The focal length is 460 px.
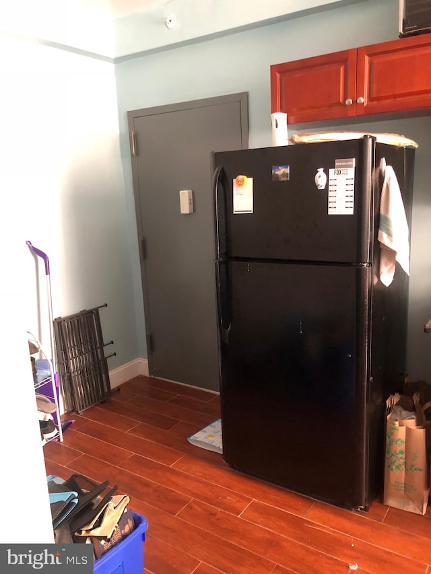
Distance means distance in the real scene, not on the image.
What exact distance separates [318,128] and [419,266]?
3.16ft

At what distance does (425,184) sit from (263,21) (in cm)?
130

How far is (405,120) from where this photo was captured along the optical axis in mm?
2406

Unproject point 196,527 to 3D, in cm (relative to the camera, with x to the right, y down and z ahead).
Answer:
(-8, 110, 211)

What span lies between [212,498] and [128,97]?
9.00 ft

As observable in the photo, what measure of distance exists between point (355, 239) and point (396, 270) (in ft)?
1.69

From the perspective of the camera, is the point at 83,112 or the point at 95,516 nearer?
the point at 95,516

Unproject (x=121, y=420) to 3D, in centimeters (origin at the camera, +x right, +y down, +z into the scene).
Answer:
(-64, 90, 314)

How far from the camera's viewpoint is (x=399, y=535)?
2002 millimetres

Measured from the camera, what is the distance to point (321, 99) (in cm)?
228

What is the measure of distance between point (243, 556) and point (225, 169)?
1704mm

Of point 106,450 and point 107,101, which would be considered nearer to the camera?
point 106,450

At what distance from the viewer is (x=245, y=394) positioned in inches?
92.0

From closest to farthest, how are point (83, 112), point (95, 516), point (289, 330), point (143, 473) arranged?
1. point (95, 516)
2. point (289, 330)
3. point (143, 473)
4. point (83, 112)

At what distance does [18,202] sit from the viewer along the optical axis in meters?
2.84

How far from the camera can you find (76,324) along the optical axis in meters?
3.23

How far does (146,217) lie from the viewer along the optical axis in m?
3.49

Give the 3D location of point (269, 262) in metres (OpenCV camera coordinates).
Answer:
(0.25, -0.11, 2.14)

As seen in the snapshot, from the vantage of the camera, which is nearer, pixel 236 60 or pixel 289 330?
pixel 289 330

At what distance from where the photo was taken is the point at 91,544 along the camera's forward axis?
1456 mm

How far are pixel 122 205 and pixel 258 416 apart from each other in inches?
80.3

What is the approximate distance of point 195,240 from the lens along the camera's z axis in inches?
129

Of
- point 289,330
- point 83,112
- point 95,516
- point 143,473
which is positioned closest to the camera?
point 95,516
